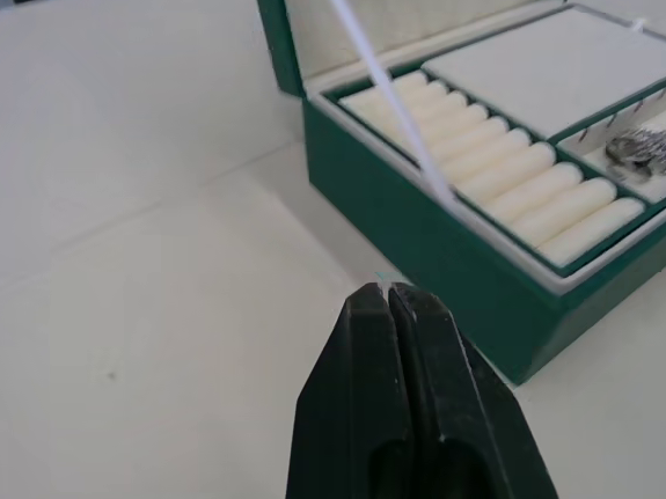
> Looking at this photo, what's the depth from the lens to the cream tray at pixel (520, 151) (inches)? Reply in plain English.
From the lens, the cream tray at pixel (520, 151) is about 8.0 inches away.
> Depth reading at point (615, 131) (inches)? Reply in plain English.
In this image, the depth of point (615, 131) is roughly 8.8 inches.
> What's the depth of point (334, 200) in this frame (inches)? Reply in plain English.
Point (334, 200) has a depth from the camera of 10.1 inches.
